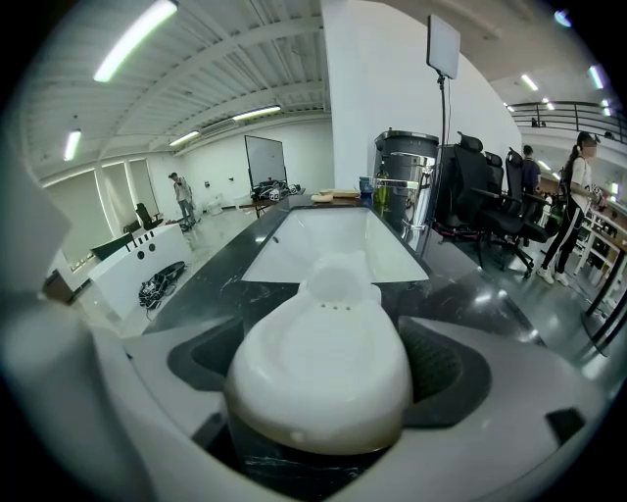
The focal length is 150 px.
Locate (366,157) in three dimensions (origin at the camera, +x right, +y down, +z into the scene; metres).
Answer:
(0.435, -0.731, 1.068)

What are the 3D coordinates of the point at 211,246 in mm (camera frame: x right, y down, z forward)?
(-1903, 0, 2431)

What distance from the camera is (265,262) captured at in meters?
0.31

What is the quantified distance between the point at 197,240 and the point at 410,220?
3563mm

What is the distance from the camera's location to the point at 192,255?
2140 mm

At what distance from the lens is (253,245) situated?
0.31m

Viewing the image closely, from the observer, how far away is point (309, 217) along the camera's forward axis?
56.9 centimetres

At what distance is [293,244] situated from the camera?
0.47 m

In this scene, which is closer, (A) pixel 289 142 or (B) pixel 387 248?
(B) pixel 387 248

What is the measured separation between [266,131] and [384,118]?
4139 mm

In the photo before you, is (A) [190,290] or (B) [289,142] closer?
(A) [190,290]

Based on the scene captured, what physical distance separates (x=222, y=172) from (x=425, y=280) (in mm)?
5801

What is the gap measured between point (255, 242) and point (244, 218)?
401.7 centimetres

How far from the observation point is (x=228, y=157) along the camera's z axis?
13.285ft

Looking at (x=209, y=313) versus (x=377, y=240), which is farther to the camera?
(x=377, y=240)

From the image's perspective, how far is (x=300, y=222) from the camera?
0.56 meters

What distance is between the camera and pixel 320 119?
360.0cm

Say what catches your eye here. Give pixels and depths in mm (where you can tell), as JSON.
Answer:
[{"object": "soap dish", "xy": [323, 364]}, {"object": "sink", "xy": [333, 240], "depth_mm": 549}]
